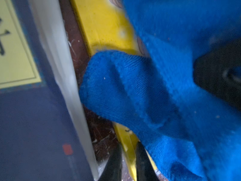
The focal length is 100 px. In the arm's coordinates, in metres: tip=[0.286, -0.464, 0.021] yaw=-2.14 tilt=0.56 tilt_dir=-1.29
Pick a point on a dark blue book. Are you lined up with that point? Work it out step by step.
Dark blue book: at (24, 117)
Where the gripper would land: (128, 146)
Gap right in the picture ≈ -0.073 m
Gap up in the picture ≈ 0.035 m
Picture right, in the arm's axes = (cos(yaw), sin(yaw)) = (cos(-2.14), sin(-2.14)) = (-0.539, -0.842)
Picture up, in the arm's axes = (-sin(yaw), cos(yaw)) = (0.842, -0.539)
Move = gap right * picture right + gap up * picture up = -0.073 * (-0.539, -0.842) + 0.035 * (0.842, -0.539) = (0.069, 0.043) m
New position = tip + move = (0.286, -0.464) + (0.069, 0.043) = (0.355, -0.421) m
Length of the move = sqrt(0.069^2 + 0.043^2) = 0.081 m
Lined up (within 0.02 m)? 0.081 >= 0.02, so no
